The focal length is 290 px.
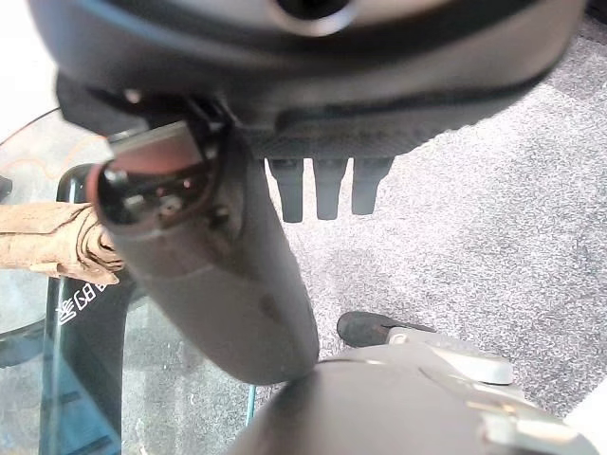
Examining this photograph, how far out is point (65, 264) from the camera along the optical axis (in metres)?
0.31

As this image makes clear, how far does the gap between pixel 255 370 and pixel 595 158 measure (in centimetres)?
75.6

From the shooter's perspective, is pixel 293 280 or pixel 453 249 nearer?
pixel 293 280

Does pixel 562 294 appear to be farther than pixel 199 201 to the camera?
Yes

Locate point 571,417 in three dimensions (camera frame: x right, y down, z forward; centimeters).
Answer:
(47.0, 31.4, 48.4)

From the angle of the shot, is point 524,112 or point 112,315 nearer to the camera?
point 112,315

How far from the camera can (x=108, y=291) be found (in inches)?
14.73

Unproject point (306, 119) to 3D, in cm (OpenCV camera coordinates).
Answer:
(0.1, -2.5, 6.2)

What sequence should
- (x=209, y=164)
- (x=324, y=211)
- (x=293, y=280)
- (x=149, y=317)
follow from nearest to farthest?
(x=209, y=164), (x=293, y=280), (x=324, y=211), (x=149, y=317)

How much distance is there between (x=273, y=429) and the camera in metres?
0.11

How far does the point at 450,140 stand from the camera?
2.019 feet

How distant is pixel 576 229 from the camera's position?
53.0 centimetres

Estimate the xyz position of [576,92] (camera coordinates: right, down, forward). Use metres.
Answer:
(0.561, -0.294, 0.571)

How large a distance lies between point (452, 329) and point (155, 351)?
0.65 m

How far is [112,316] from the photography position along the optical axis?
0.38 metres

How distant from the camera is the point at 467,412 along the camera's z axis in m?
0.13

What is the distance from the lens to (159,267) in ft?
0.21

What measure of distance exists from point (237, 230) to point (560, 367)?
2.240 ft

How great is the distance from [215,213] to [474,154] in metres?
0.68

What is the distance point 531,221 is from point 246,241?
0.66 metres

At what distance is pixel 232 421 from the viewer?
599 millimetres

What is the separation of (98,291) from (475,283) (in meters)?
0.63

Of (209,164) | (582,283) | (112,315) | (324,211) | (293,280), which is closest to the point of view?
(209,164)
